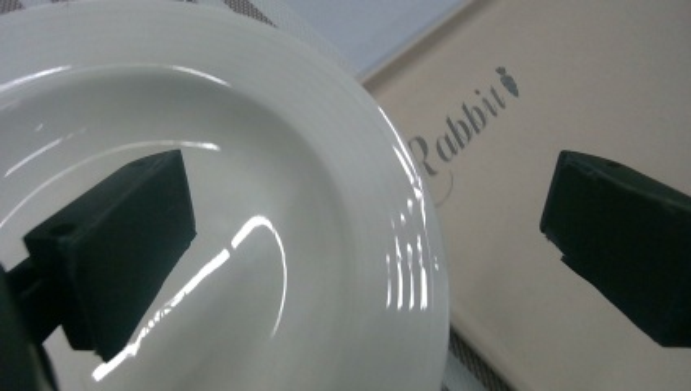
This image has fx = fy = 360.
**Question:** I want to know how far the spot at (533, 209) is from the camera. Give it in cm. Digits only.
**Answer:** 17.0

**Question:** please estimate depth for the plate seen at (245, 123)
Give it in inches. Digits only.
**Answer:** 5.8

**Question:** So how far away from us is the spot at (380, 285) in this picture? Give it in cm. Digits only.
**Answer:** 12.2

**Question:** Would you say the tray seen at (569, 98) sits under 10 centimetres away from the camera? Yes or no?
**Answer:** No.

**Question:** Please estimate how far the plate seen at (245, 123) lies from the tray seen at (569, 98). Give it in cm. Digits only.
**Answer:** 17.5

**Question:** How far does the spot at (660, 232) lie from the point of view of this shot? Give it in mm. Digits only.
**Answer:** 62

